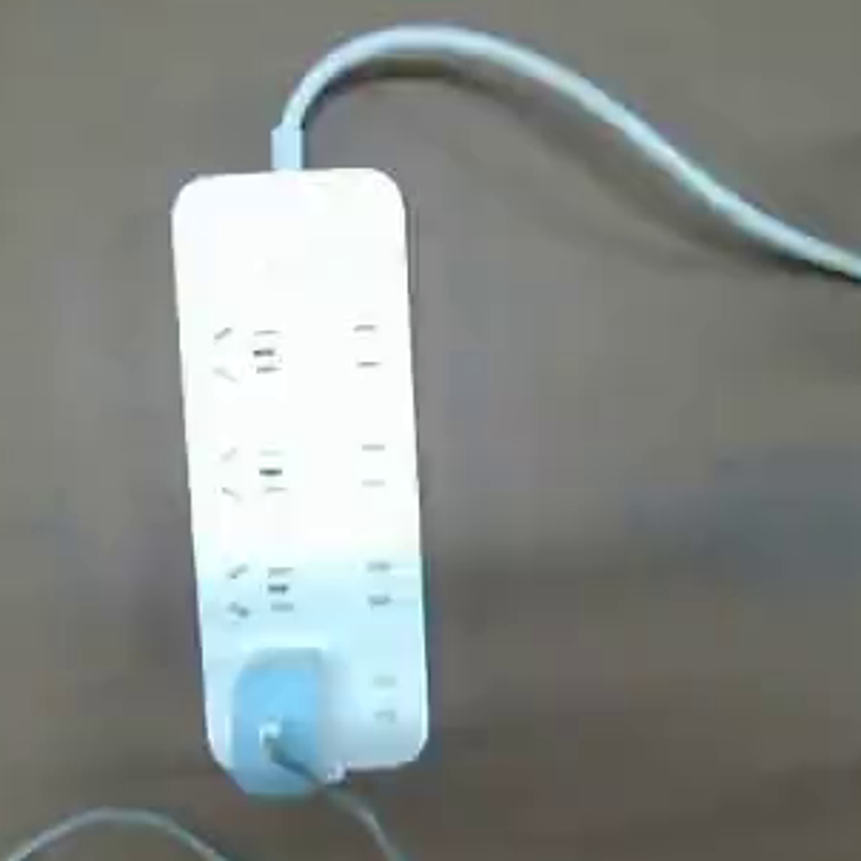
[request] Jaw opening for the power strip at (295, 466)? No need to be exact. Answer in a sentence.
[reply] Measured across, the power strip at (295, 466) comes to 79 mm.
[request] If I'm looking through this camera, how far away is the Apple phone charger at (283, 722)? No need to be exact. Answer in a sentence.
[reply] In camera coordinates, the Apple phone charger at (283, 722) has a depth of 375 mm.
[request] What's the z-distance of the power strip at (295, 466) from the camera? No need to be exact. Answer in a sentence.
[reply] The depth at the power strip at (295, 466) is 382 mm.
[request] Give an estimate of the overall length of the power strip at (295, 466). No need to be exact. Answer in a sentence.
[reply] Physically, the power strip at (295, 466) is about 212 mm in length.
